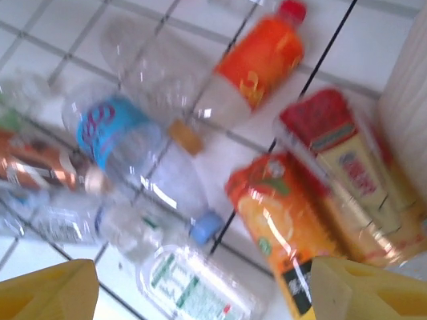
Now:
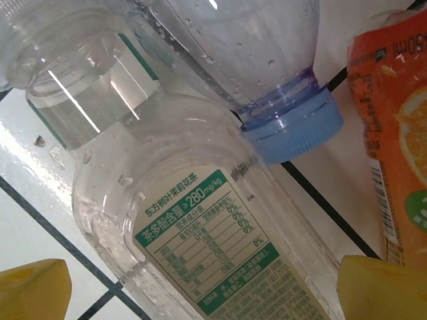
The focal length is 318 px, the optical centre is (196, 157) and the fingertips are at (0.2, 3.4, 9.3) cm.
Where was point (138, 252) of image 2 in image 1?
[152, 291]
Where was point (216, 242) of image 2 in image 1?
[176, 280]
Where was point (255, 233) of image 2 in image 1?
[189, 273]
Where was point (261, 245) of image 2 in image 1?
[192, 277]
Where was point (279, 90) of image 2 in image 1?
[196, 215]
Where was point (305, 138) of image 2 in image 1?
[207, 230]
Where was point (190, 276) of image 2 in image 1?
[170, 294]
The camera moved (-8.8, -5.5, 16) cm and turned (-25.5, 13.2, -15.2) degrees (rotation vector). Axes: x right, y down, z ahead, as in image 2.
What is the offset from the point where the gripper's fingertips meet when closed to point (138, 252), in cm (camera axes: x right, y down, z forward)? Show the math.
Match in image 1: (152, 291)
Lens distortion: small
Corrected for the turn = (152, 291) rotated by (25.5, -13.2, 15.2) degrees = (64, 121)
Disparity in y = 121 - 252 = -131 px
Pixels from centre = 121 - 157 = -36 px
Depth = (focal length * move down - pixels from centre * move ahead) / disparity = (318 * (-5.5) - (-36) * 16) / (-131) = (-1749 - (-576)) / (-131) = -1173 / (-131) = 9.0 cm
Right of the camera = (x - centre x) * depth / focal length = (138 - 196) * 9.0 / 318 = -1.6 cm
Down from the camera = (y - centre y) * depth / focal length = (252 - 157) * 9.0 / 318 = 2.7 cm
From the fingertips = (right, down, depth) - fingertips = (-1.6, 2.7, 9.0) - (0.2, 3.4, 9.3) = (-1.8, -0.7, -0.3) cm
Would the fingertips close on that exact spot? yes
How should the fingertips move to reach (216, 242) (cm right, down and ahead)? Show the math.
Match in image 1: (176, 280)
Lens distortion: small
Corrected for the turn = (176, 280) rotated by (25.5, -13.2, 15.2) degrees = (90, 117)
Disparity in x = 90 - 216 = -126 px
Pixels from centre = 90 - 196 = -106 px
Depth = (focal length * move right - pixels from centre * move ahead) / disparity = (318 * (-8.8) - (-106) * 16) / (-126) = (-2798.4 - (-1696)) / (-126) = -1102.4 / (-126) = 8.7 cm
Right of the camera = (x - centre x) * depth / focal length = (216 - 196) * 8.7 / 318 = 0.5 cm
Down from the camera = (y - centre y) * depth / focal length = (242 - 157) * 8.7 / 318 = 2.3 cm
From the fingertips = (right, down, depth) - fingertips = (0.5, 2.3, 8.7) - (0.2, 3.4, 9.3) = (0.3, -1.1, -0.6) cm
Would the fingertips close on that exact spot? maybe
